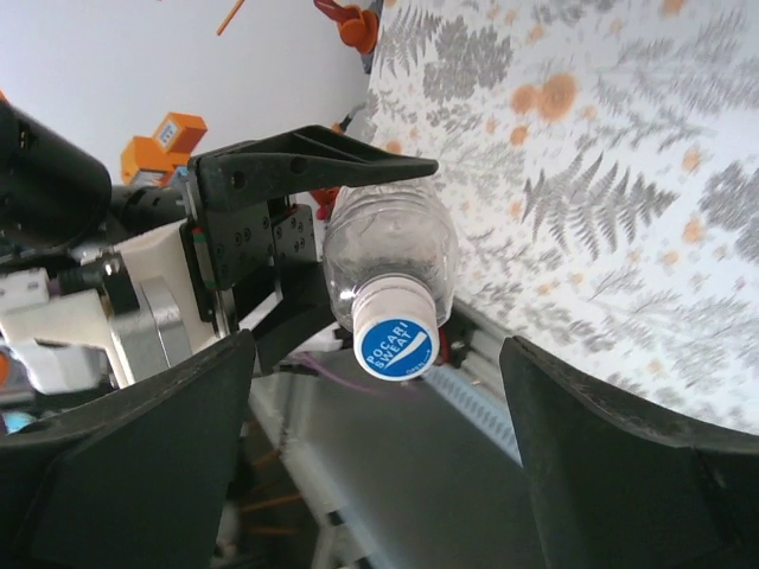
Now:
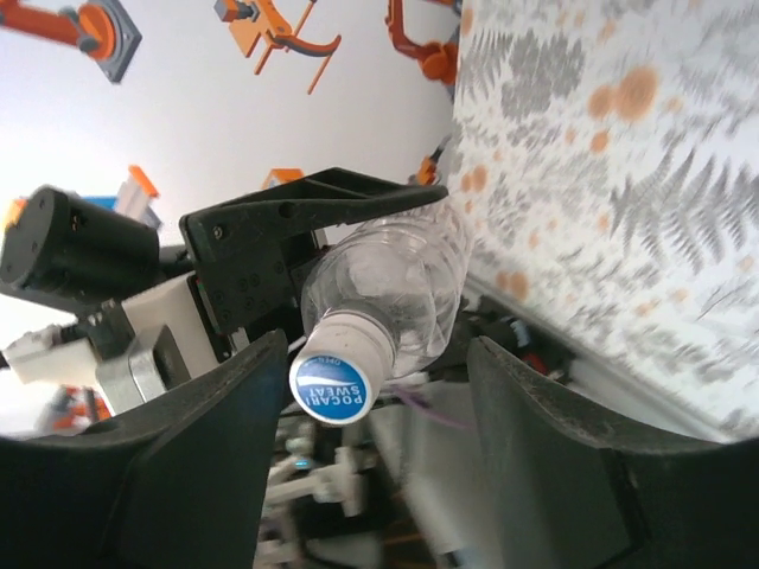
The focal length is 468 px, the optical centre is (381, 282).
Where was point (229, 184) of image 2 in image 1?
[116, 122]
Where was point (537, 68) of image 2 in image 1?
[464, 55]
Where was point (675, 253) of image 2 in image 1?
[577, 241]
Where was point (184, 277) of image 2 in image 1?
[177, 225]
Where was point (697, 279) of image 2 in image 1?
[594, 265]
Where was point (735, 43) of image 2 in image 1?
[645, 69]
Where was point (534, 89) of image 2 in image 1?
[459, 75]
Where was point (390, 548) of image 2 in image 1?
[246, 514]
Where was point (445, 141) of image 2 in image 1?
[355, 110]
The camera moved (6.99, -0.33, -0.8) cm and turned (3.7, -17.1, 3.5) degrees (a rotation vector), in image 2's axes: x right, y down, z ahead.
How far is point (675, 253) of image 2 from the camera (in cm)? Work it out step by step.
Match in image 1: (577, 241)
Lens distortion: small
Without the rotation = (577, 241) rotated by (-3.7, 17.1, -3.5) degrees = (767, 247)
Shift in x = 767 - 675 = 92 px
Pixels from centre = 767 - 381 = 386 px
Depth = (focal length * move right - pixels from centre * move ahead) / shift = (468 * 6.99 - 386 * (-0.8)) / 92 = (3271.32 - (-308.8)) / 92 = 3580.12 / 92 = 38.9 cm
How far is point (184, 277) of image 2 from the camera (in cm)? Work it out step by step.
Match in image 1: (177, 225)
Lens distortion: small
Without the rotation = (177, 225) rotated by (-3.7, 17.1, -3.5) degrees = (327, 266)
Shift in x = 327 - 184 = 143 px
Pixels from centre = 327 - 381 = -54 px
Depth = (focal length * move right - pixels from centre * move ahead) / shift = (468 * 6.99 - (-54) * (-0.8)) / 143 = (3271.32 - 43.2) / 143 = 3228.12 / 143 = 22.6 cm
